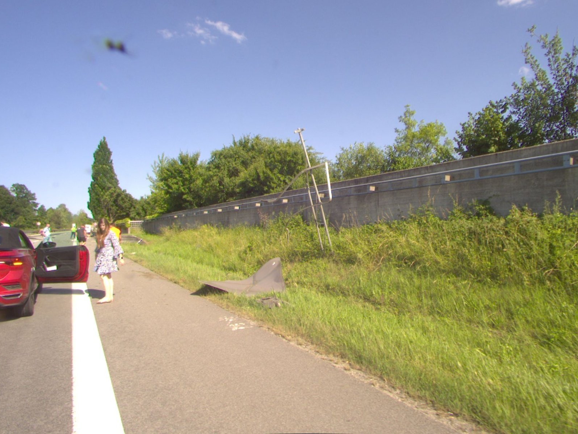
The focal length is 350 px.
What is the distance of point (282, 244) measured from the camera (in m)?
12.3

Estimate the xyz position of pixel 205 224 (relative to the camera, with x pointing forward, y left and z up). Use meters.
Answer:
(24.02, 5.60, -0.49)

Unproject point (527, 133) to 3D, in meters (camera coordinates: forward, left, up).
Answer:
(8.60, -5.96, 1.99)

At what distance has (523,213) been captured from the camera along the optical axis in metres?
6.82

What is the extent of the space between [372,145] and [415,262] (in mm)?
5611

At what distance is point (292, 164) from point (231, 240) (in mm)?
5013

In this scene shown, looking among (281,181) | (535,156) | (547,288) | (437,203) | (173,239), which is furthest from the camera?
(173,239)

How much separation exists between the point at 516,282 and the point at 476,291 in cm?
64

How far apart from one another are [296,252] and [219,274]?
2579 mm

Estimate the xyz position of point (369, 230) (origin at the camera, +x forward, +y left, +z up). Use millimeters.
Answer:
(9785, -2257, -363)

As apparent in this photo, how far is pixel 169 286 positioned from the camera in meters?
9.21

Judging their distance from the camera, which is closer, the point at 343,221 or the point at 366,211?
the point at 366,211

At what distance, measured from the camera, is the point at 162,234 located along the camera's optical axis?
32.3 meters

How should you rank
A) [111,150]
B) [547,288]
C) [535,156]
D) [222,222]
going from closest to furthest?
[547,288], [535,156], [222,222], [111,150]

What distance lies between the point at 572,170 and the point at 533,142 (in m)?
2.44

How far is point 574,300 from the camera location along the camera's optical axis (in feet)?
16.0

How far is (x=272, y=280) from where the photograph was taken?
9697 mm

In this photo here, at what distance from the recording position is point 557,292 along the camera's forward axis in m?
5.13

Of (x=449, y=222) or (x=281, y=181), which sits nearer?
(x=449, y=222)

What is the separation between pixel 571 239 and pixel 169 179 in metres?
28.5

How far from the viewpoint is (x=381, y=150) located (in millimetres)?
11752

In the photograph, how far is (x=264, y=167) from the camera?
1884 cm

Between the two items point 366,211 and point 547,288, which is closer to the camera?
point 547,288
